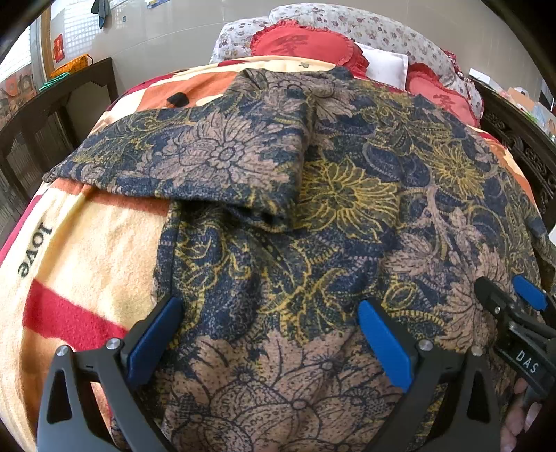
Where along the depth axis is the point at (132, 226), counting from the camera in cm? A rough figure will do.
Somewhere near 13 cm.
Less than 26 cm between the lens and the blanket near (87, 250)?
Yes
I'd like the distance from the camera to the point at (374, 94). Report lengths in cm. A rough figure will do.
I'd estimate 20 cm.
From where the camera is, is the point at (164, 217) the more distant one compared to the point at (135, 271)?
Yes
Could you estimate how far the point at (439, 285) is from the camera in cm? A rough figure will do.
About 10 cm from the camera.
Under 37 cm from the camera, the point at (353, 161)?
Yes
